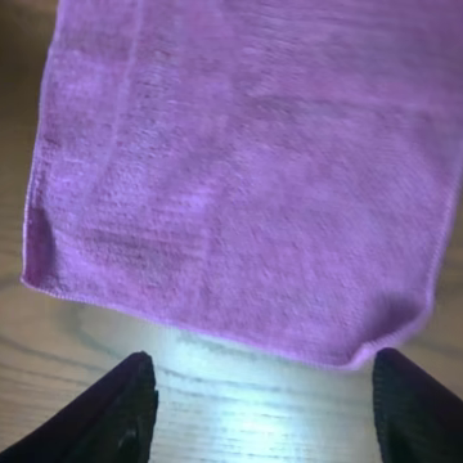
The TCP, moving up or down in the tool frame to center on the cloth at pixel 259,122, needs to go 21 mm up.
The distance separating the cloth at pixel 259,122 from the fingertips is 206 mm.
